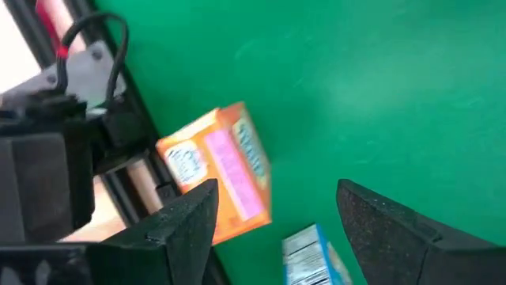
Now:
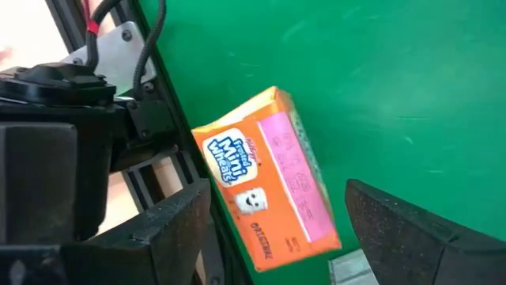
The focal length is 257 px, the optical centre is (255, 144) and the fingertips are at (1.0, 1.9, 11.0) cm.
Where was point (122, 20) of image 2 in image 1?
[92, 39]
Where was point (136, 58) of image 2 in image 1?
[107, 76]
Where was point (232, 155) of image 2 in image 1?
[186, 161]
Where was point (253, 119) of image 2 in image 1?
[200, 135]
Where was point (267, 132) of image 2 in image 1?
[211, 144]
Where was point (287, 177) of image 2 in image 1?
[228, 174]
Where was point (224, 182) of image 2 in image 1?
[183, 181]
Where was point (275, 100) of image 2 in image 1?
[217, 119]
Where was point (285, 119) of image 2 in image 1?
[224, 134]
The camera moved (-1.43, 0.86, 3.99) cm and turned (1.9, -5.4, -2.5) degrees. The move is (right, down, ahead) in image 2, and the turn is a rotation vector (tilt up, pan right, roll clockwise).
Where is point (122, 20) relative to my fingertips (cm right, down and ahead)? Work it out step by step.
Same point in image 1: (92, 39)
Lens distortion: small
With the camera's turn undone = (92, 39) rotated by (-1.9, 5.4, 2.5) degrees = (130, 48)
Shift in y = 48 - 20 = 28 px
Pixels from centre = 48 - 144 = -96 px
Depth = (focal length * move down - pixels from centre * move ahead) / shift = (257 * 0.86 - (-96) * 3.99) / 28 = (221.02 - (-383.04)) / 28 = 604.06 / 28 = 21.6 cm
Right of the camera: about -11.3 cm
Down from the camera: about -10.6 cm
Offset = (right, down, depth) - fingertips = (-11.3, -10.6, 21.6) - (1.0, 1.9, 11.0) = (-12.3, -12.5, 10.6) cm
Between the fingers? no
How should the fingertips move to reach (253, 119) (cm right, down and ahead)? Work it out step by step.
Same point in image 1: (200, 135)
Lens distortion: small
With the camera's turn undone = (200, 135) rotated by (-1.9, 5.4, 2.5) degrees = (225, 142)
Shift in x = 225 - 253 = -28 px
Pixels from centre = 225 - 255 = -30 px
Depth = (focal length * move right - pixels from centre * move ahead) / shift = (257 * (-1.43) - (-30) * 3.99) / (-28) = (-367.51 - (-119.7)) / (-28) = -247.81 / (-28) = 8.9 cm
Right of the camera = (x - centre x) * depth / focal length = (253 - 255) * 8.9 / 257 = -0.1 cm
Down from the camera = (y - centre y) * depth / focal length = (119 - 144) * 8.9 / 257 = -0.9 cm
Offset = (right, down, depth) - fingertips = (-0.1, -0.9, 8.9) - (1.0, 1.9, 11.0) = (-1.1, -2.8, -2.1) cm
Between the fingers? no
